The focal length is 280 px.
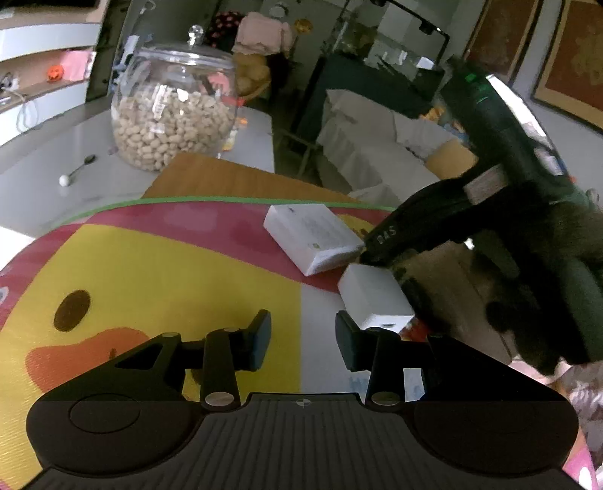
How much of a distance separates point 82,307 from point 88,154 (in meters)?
0.534

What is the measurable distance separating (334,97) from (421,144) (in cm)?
71.1

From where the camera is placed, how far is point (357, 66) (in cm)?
179.3

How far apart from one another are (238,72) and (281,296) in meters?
2.105

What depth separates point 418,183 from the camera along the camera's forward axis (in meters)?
1.108

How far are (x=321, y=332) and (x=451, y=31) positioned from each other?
3012 millimetres

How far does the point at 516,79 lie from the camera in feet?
3.876

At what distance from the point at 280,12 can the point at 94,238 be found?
5.305m

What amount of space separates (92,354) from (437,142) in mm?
1929

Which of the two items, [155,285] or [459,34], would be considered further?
[459,34]

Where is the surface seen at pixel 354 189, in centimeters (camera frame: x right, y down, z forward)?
(22.4, -25.8, 118.8)

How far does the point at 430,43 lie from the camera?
188.1cm

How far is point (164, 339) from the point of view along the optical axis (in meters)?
0.087

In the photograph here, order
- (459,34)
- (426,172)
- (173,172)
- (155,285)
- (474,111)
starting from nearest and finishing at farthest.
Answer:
(474,111) < (155,285) < (173,172) < (426,172) < (459,34)

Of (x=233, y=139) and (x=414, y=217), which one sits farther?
(x=233, y=139)

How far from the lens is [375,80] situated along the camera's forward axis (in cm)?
185.8

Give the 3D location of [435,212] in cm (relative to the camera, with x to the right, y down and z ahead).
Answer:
(8.4, -2.3, 16.4)

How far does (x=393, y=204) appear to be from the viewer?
887mm

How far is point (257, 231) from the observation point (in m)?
0.246

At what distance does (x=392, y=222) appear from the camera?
0.192 m

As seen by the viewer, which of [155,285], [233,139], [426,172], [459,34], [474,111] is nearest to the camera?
[474,111]

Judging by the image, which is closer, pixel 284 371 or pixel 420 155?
pixel 284 371

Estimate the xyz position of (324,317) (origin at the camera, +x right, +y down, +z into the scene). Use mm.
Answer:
(16, 49, 199)
